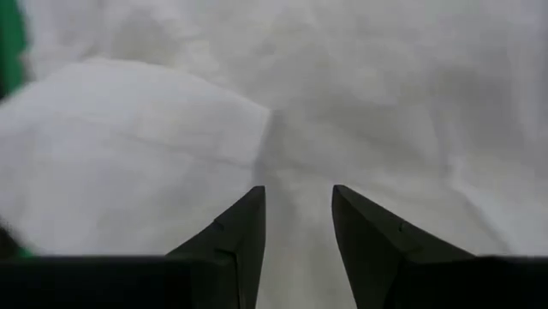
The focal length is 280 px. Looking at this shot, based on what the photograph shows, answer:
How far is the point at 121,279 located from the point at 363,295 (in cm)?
6.7

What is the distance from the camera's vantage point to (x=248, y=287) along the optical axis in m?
0.072

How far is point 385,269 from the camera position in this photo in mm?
65

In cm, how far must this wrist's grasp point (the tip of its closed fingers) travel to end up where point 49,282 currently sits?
8.4

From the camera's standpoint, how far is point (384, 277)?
6.5 centimetres

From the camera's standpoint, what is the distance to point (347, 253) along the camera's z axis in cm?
8.9

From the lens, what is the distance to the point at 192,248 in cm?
6.1

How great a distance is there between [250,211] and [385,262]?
37mm

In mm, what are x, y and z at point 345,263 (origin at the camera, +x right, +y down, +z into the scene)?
(24, 35, 90)

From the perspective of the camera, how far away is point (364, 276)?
0.076 metres

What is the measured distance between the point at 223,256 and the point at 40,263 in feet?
0.099

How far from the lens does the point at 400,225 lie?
0.071 m

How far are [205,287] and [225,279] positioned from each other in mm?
11

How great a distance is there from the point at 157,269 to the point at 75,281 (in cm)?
1.0

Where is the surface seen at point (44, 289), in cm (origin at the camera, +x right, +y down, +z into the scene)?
(-2.9, 1.7, 3.5)

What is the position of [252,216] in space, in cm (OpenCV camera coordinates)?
(-0.6, 1.7, 7.6)

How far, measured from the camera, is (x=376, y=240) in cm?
6.9

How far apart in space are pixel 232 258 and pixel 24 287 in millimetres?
33

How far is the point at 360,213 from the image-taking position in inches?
3.08
